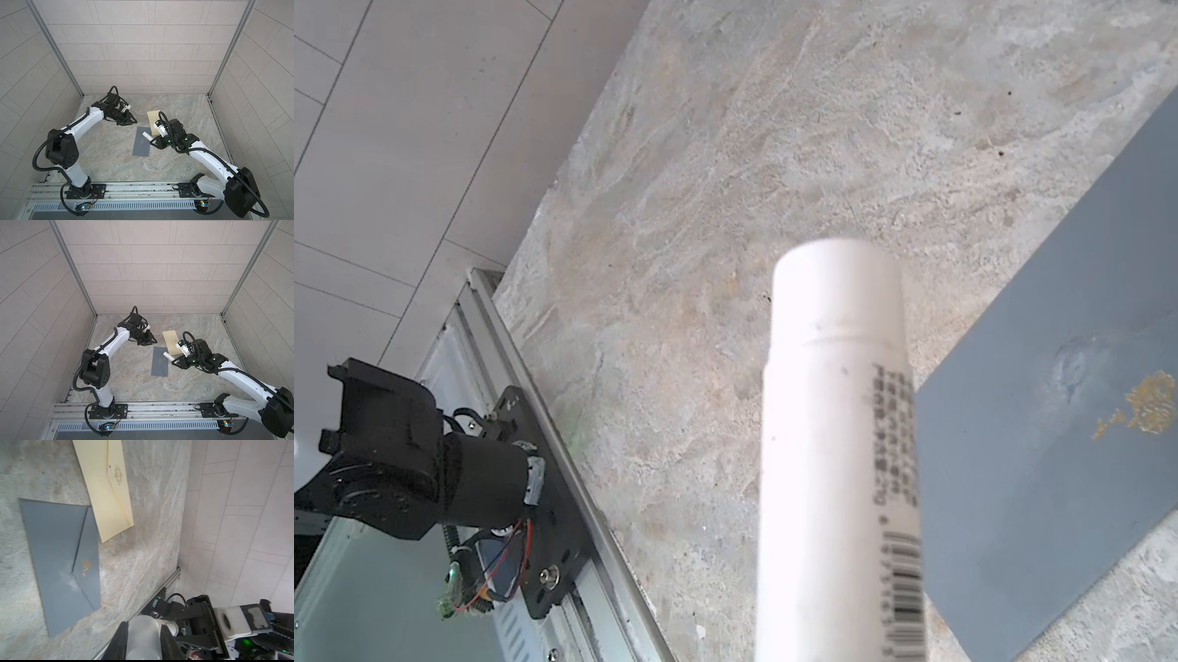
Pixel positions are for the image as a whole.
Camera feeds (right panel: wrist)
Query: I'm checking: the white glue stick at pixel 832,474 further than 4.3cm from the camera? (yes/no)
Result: yes
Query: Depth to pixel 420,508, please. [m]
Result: It's about 0.400m away.
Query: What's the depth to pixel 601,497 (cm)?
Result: Depth: 43.1cm.
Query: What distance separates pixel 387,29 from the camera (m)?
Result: I'd estimate 0.605m.
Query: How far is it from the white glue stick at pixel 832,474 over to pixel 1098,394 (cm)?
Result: Straight line: 18.8cm.
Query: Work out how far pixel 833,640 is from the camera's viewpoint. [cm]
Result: Its depth is about 7.1cm.
